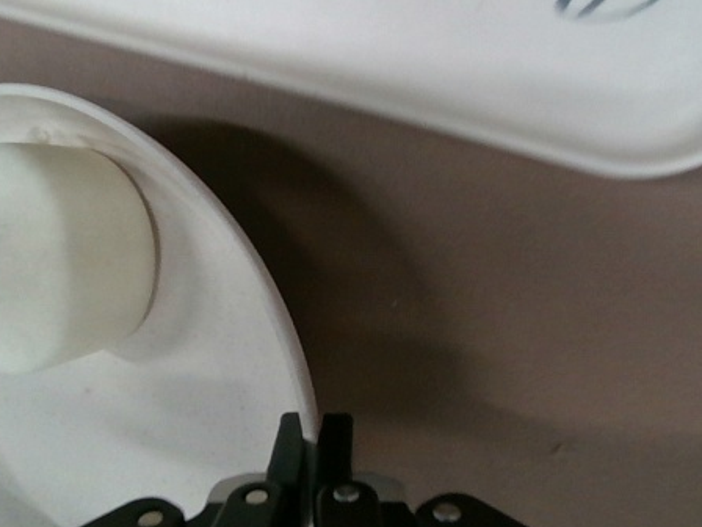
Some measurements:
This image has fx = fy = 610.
In this photo, of the plate at (88, 474) and the bun at (55, 261), the more distant one is the plate.
Depth-wise, of pixel (116, 391) and pixel (179, 165), the nearer is pixel (179, 165).
Checking pixel (354, 502) against pixel (79, 119), the farther from the camera turns out to be pixel (79, 119).
